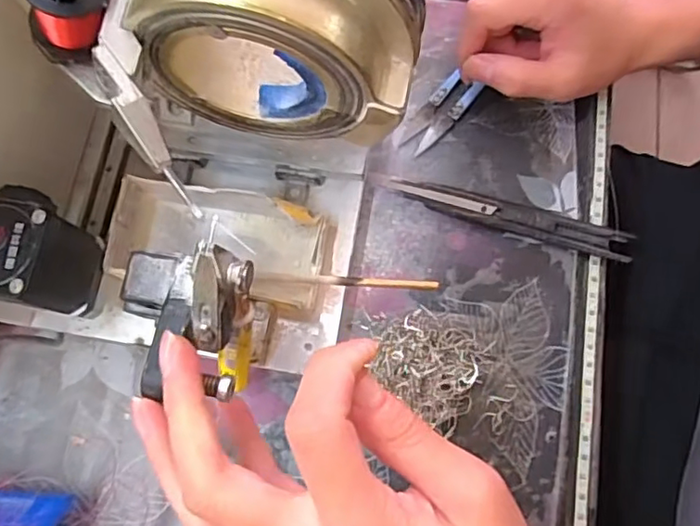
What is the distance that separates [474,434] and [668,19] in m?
0.26

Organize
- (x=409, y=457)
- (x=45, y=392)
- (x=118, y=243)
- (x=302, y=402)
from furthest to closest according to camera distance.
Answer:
(x=45, y=392) > (x=118, y=243) > (x=409, y=457) > (x=302, y=402)

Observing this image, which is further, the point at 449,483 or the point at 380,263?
the point at 380,263

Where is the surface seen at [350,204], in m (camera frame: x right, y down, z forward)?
(0.001, -0.035, 0.344)

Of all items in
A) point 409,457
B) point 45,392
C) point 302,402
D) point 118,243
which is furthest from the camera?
point 45,392

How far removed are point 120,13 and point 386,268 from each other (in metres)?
0.21

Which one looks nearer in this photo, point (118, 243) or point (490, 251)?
point (118, 243)

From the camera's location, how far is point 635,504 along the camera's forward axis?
0.42 meters

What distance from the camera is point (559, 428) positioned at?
331 mm

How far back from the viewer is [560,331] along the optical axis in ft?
1.13

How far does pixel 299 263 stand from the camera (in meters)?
0.34

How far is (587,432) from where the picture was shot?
33.2 cm

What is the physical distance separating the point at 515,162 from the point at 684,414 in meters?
0.22

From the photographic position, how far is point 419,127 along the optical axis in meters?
0.37

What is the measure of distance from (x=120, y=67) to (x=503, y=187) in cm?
24.3

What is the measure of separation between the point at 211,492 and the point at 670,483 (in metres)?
0.36

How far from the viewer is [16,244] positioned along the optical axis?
9.99 inches

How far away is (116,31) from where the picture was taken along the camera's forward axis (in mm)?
198

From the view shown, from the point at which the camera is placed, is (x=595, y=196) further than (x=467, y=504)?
Yes

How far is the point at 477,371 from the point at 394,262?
0.260 feet

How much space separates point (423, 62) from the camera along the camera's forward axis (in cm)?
38.6

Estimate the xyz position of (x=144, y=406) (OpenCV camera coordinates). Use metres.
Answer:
(-0.074, 0.051, 0.214)

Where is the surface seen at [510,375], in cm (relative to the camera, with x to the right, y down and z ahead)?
(9.2, 6.4, 33.9)
